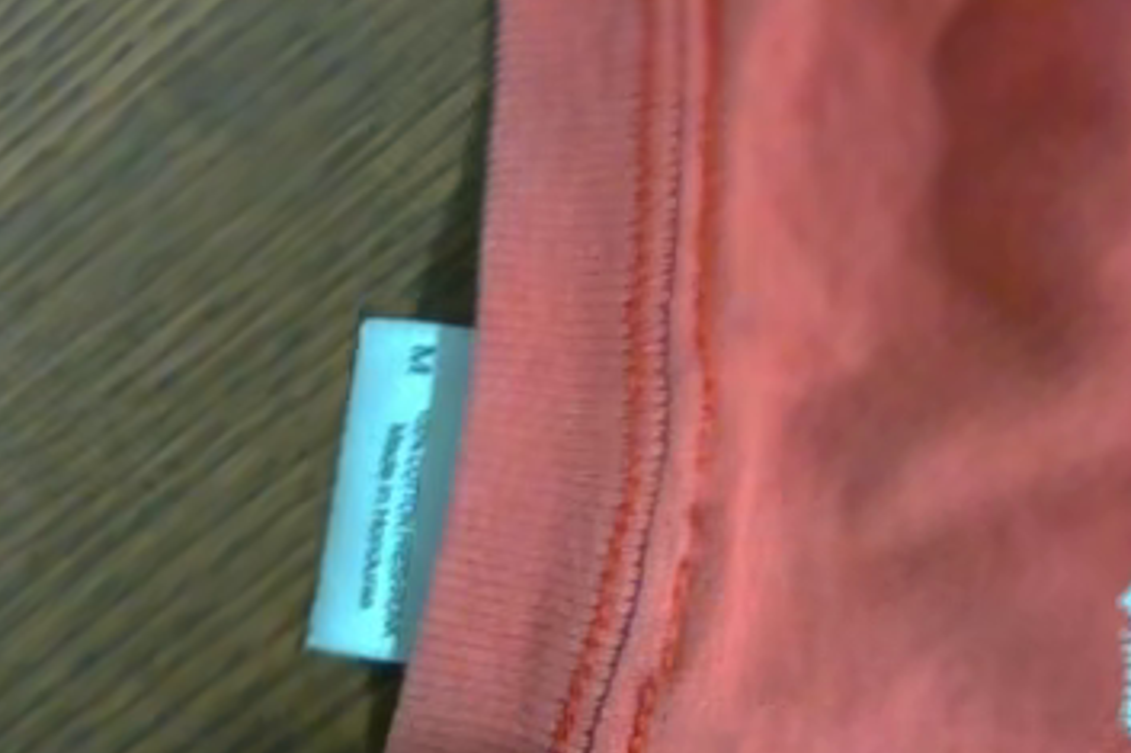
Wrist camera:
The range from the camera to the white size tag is 0.109 meters.
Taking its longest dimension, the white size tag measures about 0.037 meters.
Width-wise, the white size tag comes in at 0.012 meters.
